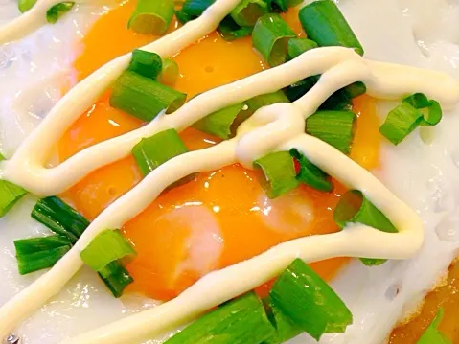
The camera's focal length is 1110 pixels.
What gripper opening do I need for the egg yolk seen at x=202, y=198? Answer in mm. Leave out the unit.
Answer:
57
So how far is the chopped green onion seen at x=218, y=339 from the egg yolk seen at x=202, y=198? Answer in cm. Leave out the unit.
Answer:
2.6
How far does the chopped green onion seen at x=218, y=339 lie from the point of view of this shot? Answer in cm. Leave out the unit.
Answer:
17.2
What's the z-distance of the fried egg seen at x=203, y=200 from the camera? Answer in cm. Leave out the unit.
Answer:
18.8
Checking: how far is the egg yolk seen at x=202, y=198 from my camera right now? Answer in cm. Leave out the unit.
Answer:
18.8
